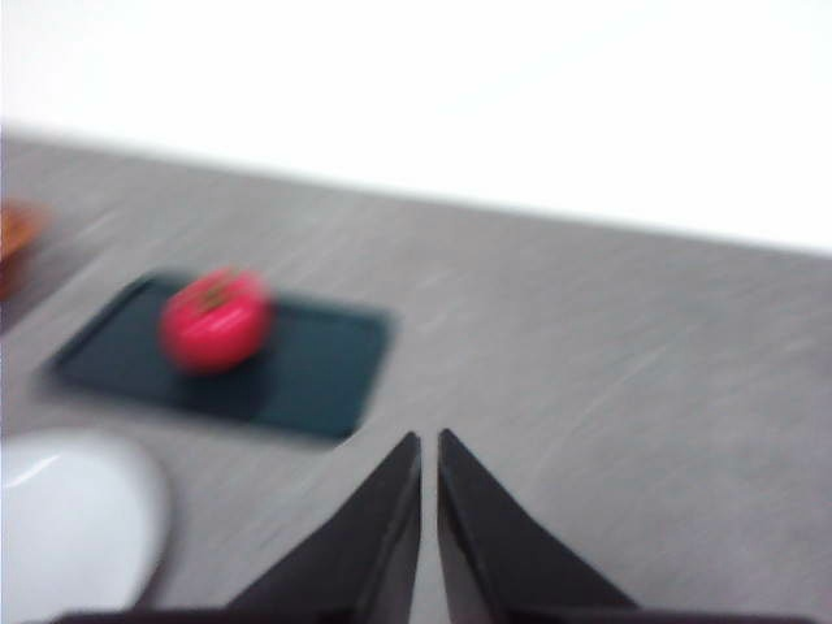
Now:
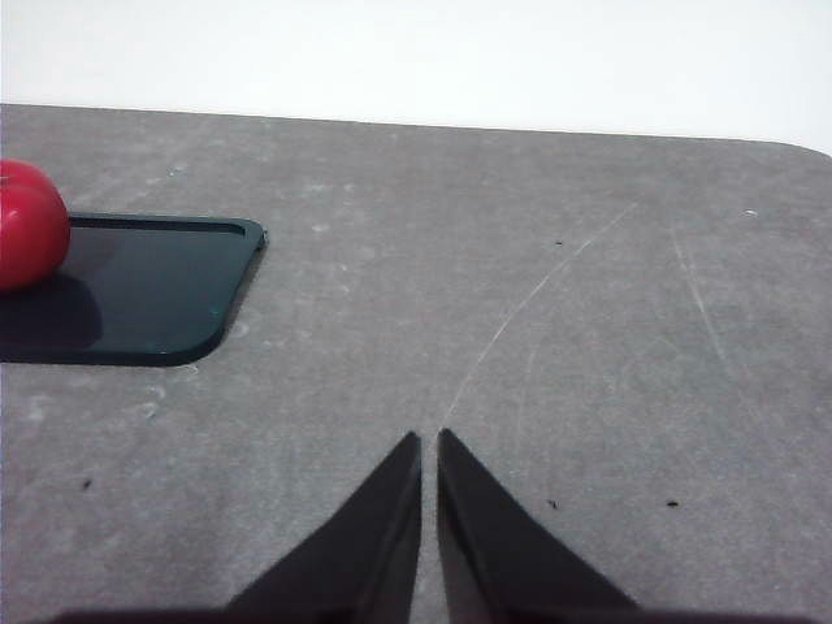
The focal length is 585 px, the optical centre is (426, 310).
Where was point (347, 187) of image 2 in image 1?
[457, 280]
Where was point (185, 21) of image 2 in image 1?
[349, 114]
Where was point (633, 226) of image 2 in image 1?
[691, 350]
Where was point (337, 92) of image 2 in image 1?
[461, 179]
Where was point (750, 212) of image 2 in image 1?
[801, 347]
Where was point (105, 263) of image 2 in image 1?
[287, 339]
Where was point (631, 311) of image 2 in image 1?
[667, 437]
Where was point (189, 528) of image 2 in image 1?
hidden
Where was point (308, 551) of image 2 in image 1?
on the gripper
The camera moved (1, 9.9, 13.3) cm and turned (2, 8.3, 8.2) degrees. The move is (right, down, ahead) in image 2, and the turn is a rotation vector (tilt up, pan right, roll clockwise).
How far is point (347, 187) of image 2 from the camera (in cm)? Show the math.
Match in image 1: (457, 280)
Lens distortion: small
Without the rotation = (457, 280) rotated by (-2, -8.3, -8.2) degrees = (369, 302)
Disparity in y = 302 - 187 = 115 px
Pixels from centre = 302 - 310 = -8 px
Depth = (focal length * move down - pixels from centre * move ahead) / disparity = (585 * 9.9 - (-8) * 13.3) / 115 = (5791.5 - (-106.4)) / 115 = 5897.9 / 115 = 51.3 cm
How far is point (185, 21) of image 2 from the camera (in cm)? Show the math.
Match in image 1: (349, 114)
Lens distortion: small
Without the rotation = (349, 114) rotated by (-2, -8.3, -8.2) degrees = (235, 150)
Disparity in y = 150 - 21 = 129 px
Pixels from centre = 150 - 310 = -160 px
Depth = (focal length * move down - pixels from centre * move ahead) / disparity = (585 * 9.9 - (-160) * 13.3) / 129 = (5791.5 - (-2128)) / 129 = 7919.5 / 129 = 61.4 cm
